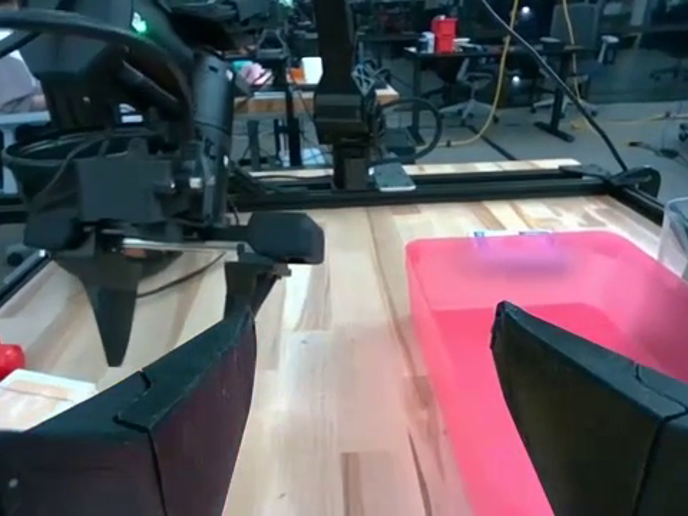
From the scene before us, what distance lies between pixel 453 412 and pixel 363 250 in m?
0.269

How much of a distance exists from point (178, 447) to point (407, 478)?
233 mm

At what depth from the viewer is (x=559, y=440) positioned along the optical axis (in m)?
0.083

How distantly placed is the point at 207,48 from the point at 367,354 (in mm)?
248

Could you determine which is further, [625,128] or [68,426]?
[625,128]

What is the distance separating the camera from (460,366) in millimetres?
350

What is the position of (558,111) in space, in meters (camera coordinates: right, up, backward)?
(1.950, 1.337, -4.220)

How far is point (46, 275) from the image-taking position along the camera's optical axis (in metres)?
0.495

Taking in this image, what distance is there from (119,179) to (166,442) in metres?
0.201

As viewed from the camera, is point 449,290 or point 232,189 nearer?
point 449,290

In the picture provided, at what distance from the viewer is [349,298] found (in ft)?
1.440

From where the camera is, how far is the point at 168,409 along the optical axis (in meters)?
0.063

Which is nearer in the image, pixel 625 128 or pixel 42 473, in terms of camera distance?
pixel 42 473

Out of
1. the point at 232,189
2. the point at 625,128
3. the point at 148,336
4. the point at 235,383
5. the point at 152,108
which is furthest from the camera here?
the point at 625,128

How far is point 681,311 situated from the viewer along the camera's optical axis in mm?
323

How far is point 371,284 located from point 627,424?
394 mm

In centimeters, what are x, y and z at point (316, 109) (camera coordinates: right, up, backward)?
(-3.5, 18.6, -58.3)

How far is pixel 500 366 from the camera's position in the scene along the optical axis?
0.364ft

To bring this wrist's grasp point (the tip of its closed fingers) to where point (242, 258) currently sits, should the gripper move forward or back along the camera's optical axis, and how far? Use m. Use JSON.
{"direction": "forward", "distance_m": 0.166}

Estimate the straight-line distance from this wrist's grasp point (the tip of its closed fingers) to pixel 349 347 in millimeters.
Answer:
272

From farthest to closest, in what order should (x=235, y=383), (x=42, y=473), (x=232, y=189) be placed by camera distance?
(x=232, y=189)
(x=235, y=383)
(x=42, y=473)

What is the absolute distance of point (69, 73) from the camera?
22.2 centimetres

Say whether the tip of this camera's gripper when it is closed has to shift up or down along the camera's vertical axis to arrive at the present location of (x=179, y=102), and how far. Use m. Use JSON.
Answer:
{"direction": "up", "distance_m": 0.108}

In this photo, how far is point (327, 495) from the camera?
260mm

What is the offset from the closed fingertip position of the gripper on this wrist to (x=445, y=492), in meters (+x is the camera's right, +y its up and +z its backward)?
(0.047, -0.113, -0.151)

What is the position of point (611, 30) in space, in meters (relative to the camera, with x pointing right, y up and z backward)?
(2.610, 2.217, -4.502)

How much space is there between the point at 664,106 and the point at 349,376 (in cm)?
568.5
